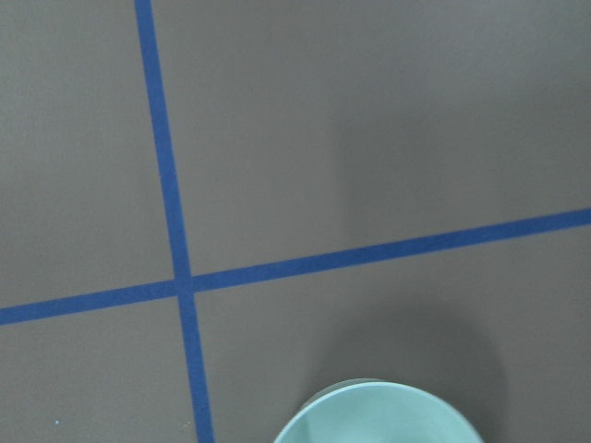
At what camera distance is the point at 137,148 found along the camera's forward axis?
25.1cm

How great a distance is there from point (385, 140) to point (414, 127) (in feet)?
0.061

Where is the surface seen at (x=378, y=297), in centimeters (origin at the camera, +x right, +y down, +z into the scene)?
(4.8, 4.3, 25.0)

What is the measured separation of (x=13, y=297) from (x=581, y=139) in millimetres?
346

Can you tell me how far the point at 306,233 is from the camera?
250mm

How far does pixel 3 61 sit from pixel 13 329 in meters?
0.157

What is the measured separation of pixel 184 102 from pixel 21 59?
0.326 feet

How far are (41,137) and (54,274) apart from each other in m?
0.080

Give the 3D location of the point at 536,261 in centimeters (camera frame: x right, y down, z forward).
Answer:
(14.1, 2.2, 25.1)

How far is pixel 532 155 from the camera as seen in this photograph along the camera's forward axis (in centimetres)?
25.4

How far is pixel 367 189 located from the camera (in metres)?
0.252

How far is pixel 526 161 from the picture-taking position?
0.832 feet

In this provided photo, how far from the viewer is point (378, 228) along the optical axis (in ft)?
0.824

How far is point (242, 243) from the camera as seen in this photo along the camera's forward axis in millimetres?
250

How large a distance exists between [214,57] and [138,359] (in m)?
0.182

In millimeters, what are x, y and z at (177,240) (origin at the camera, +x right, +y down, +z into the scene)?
(-68, 10, 249)

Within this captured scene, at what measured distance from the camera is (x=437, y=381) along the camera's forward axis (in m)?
0.248

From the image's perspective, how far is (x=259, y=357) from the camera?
9.75 inches
